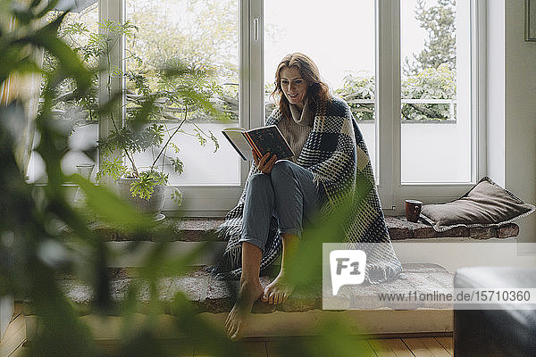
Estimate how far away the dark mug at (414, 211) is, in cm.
296.7
